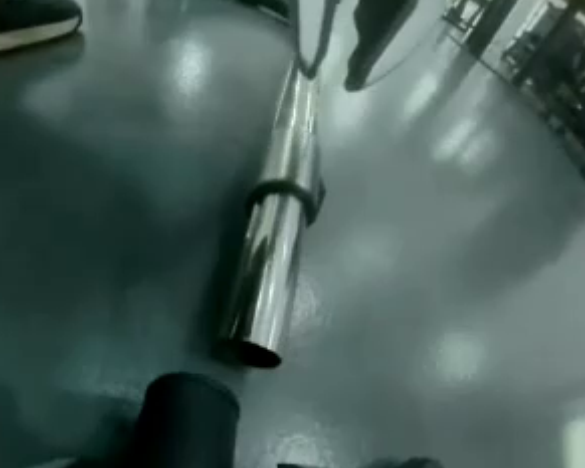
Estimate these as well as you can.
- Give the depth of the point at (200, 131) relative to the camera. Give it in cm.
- 26.6 centimeters
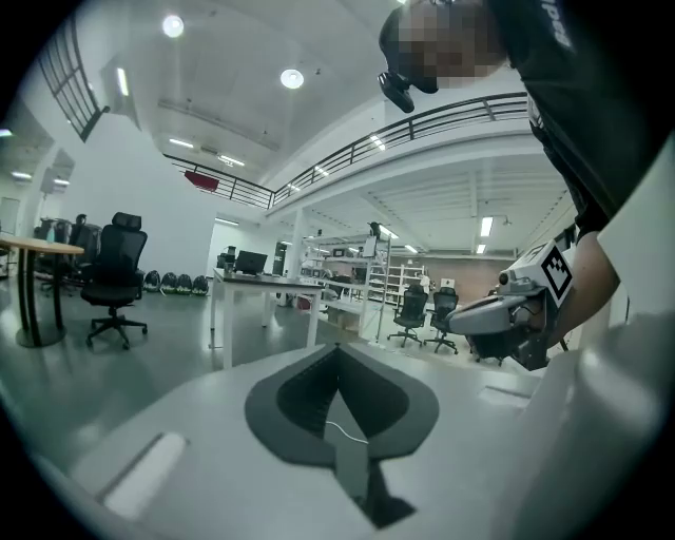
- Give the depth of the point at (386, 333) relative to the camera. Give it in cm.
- 302.3 centimeters
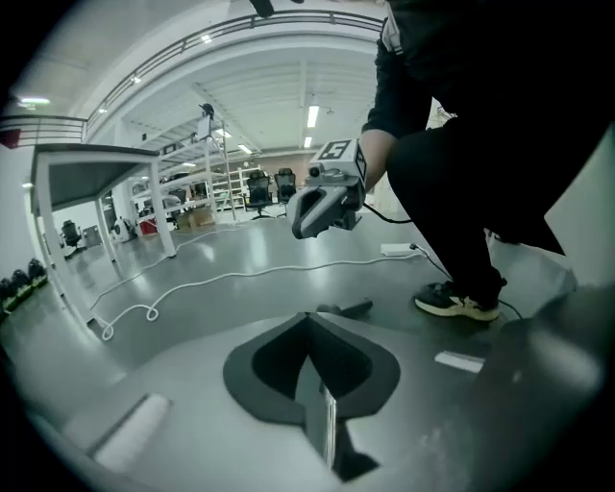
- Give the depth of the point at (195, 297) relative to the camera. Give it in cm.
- 48.6 centimeters
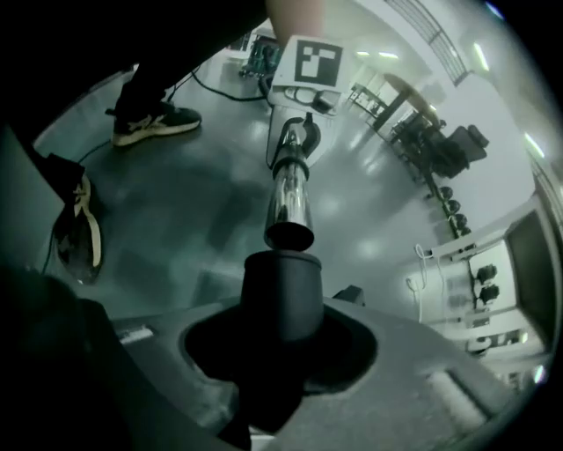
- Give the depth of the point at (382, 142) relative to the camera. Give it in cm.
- 121.0 centimeters
